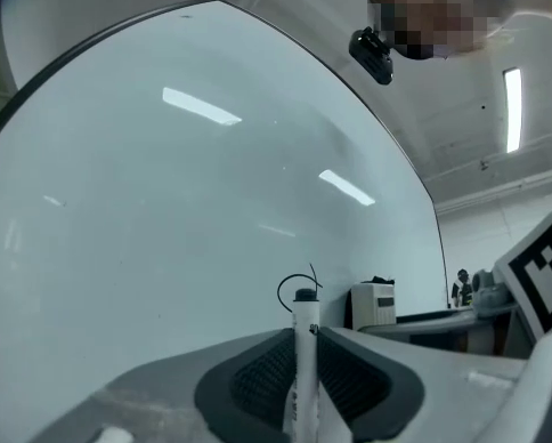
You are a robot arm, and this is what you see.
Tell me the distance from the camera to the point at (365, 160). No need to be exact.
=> 284 millimeters
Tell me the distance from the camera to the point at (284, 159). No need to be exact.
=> 172 millimeters
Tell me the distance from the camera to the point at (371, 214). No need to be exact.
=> 241 millimeters
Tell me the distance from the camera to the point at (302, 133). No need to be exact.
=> 202 millimeters
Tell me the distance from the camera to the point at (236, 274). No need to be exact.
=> 117 millimeters
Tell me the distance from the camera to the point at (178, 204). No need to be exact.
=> 109 millimeters
